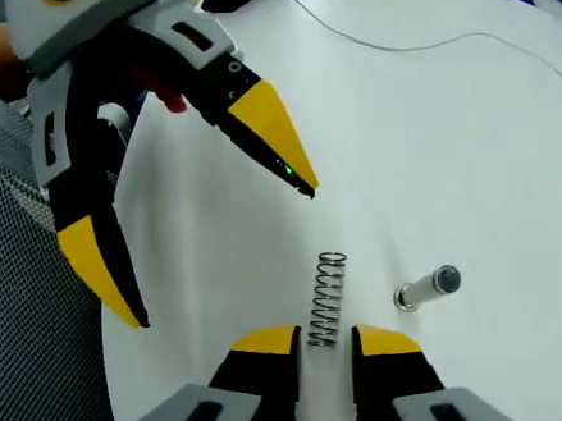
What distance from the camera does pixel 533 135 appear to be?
0.166 meters

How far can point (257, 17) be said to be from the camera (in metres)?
0.311

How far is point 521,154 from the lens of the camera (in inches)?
6.32

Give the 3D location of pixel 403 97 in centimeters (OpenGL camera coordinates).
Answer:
(10.4, 9.9, -20.2)

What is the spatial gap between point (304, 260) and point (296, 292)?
0.020 metres

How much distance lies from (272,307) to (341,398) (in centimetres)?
6.5

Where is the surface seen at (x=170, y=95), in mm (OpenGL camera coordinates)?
(-73, 71, -151)

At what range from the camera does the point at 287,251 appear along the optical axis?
0.161m

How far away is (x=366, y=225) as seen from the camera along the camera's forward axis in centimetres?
15.9

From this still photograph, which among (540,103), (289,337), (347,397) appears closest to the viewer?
(289,337)

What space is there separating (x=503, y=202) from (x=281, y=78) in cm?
22.0

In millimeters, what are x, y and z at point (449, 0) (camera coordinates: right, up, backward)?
(290, 391, -310)

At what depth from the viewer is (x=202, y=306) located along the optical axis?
0.504 ft

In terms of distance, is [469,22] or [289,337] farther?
[469,22]

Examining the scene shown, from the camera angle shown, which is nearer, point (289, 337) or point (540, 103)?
point (289, 337)

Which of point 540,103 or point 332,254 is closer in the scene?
point 332,254

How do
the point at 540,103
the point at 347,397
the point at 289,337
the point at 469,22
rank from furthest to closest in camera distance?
the point at 469,22 > the point at 540,103 > the point at 347,397 > the point at 289,337

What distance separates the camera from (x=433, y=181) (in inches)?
6.48

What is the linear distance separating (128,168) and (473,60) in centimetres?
38.4

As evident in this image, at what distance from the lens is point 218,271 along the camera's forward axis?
16.2cm

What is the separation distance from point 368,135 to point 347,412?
0.187m

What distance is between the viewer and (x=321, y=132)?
19.6cm

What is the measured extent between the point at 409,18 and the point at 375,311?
370 millimetres
